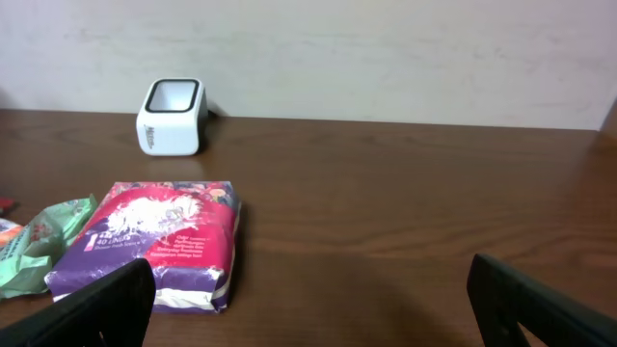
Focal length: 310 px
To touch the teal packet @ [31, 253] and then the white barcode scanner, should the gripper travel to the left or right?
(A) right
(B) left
A

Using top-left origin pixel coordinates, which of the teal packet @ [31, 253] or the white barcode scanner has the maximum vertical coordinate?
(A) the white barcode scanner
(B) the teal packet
B

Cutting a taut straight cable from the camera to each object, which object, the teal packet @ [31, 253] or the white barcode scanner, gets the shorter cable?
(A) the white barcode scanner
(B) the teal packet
B

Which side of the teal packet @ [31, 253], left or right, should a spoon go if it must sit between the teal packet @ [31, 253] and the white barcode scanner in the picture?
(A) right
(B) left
A

